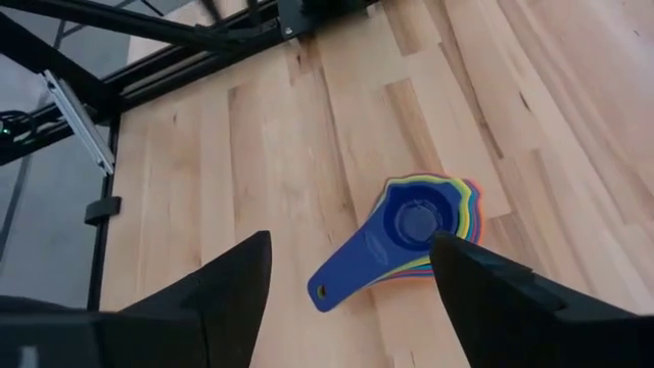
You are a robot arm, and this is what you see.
Tell me the distance from the camera to the spot at x=338, y=139. Use a full sentence. -> The distance from the camera to the spot at x=338, y=139 is 0.370 m.
Is the spot at x=63, y=300 nearer to the camera than the spot at x=541, y=171, or the other way round? Use a full sentence. -> Of the spot at x=541, y=171 and the spot at x=63, y=300, the shallower in depth is the spot at x=541, y=171.
If I'm looking through this camera, how far away is the spot at x=231, y=60? Use a full sentence. -> The spot at x=231, y=60 is at a depth of 0.468 m.
Compute the norm of the vector from the spot at x=63, y=300 to the spot at x=541, y=171. Use a full sentence. -> The actual distance between the spot at x=63, y=300 and the spot at x=541, y=171 is close to 0.565 m.
camera to the spot at x=424, y=69 distance pls
Use a full sentence. -> The image puts the spot at x=424, y=69 at a depth of 0.366 m.
What's the camera's distance to the spot at x=134, y=271? Use a full sentence. -> In camera coordinates, the spot at x=134, y=271 has a depth of 0.400 m.
Camera-to-spot at x=367, y=209 range? Use a full sentence. -> The distance between the lens and the spot at x=367, y=209 is 0.330 m.
For the log: distance between the spot at x=367, y=209 and the spot at x=231, y=60? Use a full sentence. -> distance from the spot at x=367, y=209 to the spot at x=231, y=60 is roughly 0.298 m
